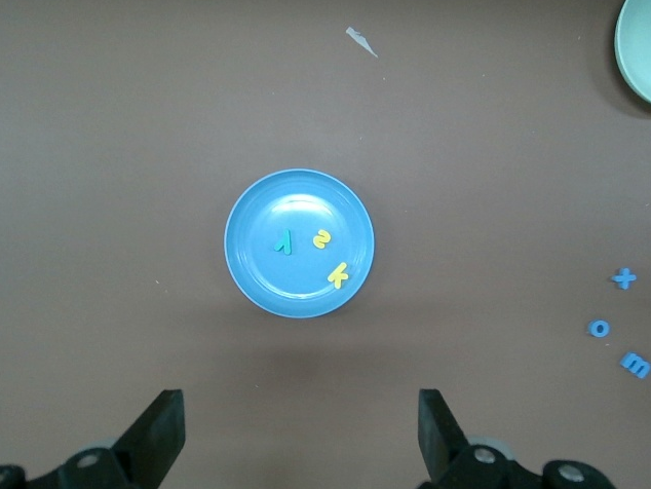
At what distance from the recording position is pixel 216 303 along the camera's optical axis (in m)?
0.558

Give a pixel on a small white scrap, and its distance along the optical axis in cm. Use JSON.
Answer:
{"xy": [360, 40], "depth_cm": 53.5}

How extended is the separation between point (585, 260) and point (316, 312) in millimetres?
388

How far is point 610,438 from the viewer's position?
575mm

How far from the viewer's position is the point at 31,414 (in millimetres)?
567

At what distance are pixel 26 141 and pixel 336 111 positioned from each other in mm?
425

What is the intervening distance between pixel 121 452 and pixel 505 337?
556mm

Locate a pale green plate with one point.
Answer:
(639,42)

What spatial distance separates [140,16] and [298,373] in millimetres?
532

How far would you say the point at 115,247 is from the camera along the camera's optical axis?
55.2cm

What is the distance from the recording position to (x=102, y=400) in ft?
1.857

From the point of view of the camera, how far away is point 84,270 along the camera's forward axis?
1.817 feet

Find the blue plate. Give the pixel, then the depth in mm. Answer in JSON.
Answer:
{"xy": [254, 274], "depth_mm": 543}

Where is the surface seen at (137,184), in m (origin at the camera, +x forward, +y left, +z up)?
(0.546, 0.259, 0.082)

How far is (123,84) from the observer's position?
0.537 m

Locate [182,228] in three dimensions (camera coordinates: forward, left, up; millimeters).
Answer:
(551, 198, 22)

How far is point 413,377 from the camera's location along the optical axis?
0.566 metres
